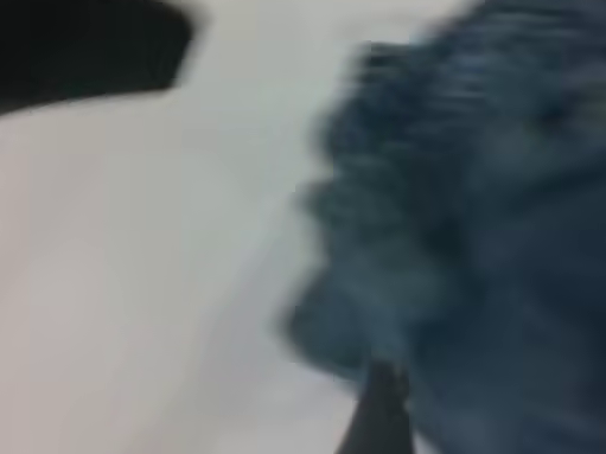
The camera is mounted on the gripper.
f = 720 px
1. Has the surface at column 199, row 241 got more than 42 inches of space between it and the camera? Reply YES or NO.
NO
2. Pick the nearer of the surface at column 87, row 119 and the surface at column 216, row 417.
the surface at column 216, row 417
3. How far into the scene is the surface at column 206, row 390, counting from the camera? Round it. Write numbers in words.
sixteen inches
4. What's the difference between how far the surface at column 34, row 223 is and how far the surface at column 197, row 157 is from the camera? Round it. Write numbers in words.
five inches
5. What's the camera's distance to the surface at column 147, row 353? Round it. Write numbers in words.
seventeen inches
6. Taking depth into account, what's the distance between the surface at column 34, row 223 and the surface at column 87, row 119? Round it. Write numbers in words.
four inches
